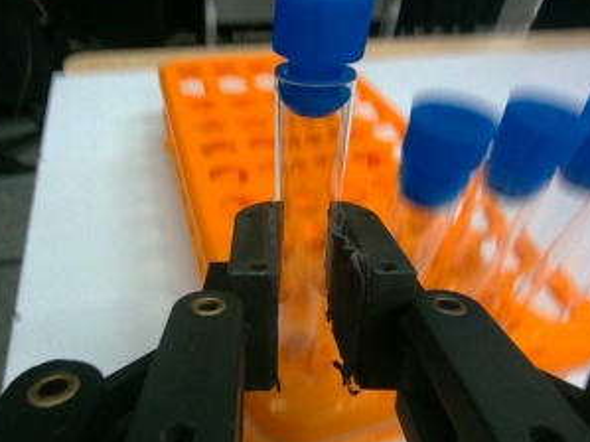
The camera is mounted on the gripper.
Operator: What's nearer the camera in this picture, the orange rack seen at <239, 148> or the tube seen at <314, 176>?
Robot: The tube.
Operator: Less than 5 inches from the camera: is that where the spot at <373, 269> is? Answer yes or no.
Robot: Yes.
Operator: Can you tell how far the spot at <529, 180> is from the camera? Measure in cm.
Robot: 10 centimetres.
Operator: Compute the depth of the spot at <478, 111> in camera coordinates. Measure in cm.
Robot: 9 centimetres.
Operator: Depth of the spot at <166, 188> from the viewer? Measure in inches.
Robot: 10 inches.
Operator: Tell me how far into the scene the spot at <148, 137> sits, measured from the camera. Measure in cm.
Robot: 29 centimetres.
